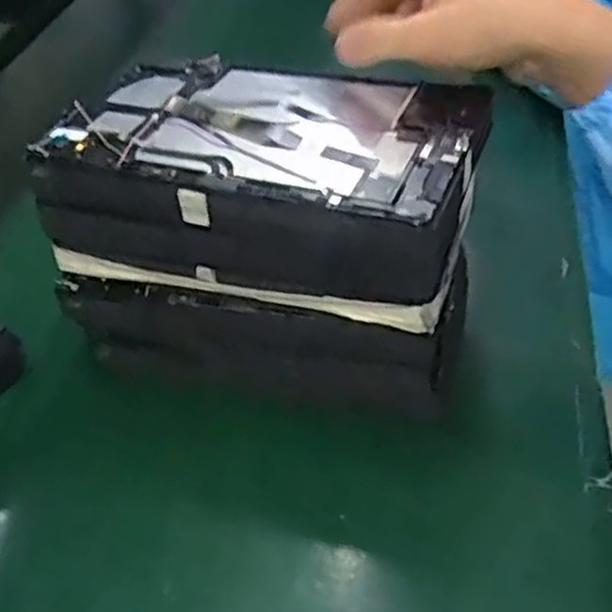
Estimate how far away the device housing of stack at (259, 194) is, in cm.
46.0
